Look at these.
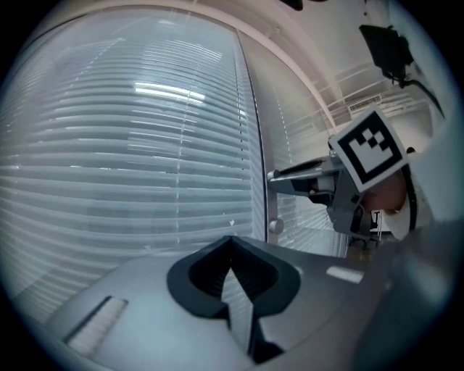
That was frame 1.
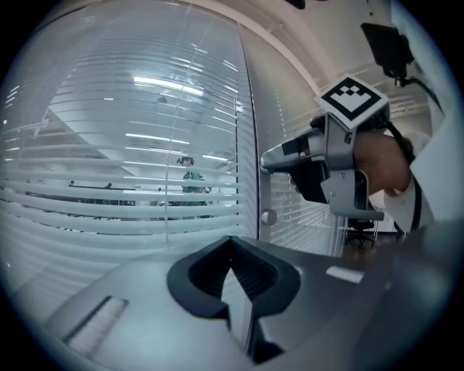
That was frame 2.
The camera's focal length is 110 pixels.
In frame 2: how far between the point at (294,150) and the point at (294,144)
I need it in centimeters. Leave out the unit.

0.7

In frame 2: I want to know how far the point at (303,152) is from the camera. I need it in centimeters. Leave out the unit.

11.0

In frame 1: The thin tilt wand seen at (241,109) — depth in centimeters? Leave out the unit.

20.1

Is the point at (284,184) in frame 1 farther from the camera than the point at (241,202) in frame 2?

No.

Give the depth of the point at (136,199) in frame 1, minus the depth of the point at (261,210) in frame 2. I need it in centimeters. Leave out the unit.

-8.5

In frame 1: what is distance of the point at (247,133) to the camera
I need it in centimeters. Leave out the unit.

19.8

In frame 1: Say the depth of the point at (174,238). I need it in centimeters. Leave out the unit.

12.0

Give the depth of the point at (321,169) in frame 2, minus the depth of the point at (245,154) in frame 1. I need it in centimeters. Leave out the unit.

-7.9

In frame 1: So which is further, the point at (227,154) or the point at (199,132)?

point at (227,154)

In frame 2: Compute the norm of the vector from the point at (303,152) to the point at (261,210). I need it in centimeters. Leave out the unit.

11.5

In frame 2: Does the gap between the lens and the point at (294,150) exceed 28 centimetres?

No.

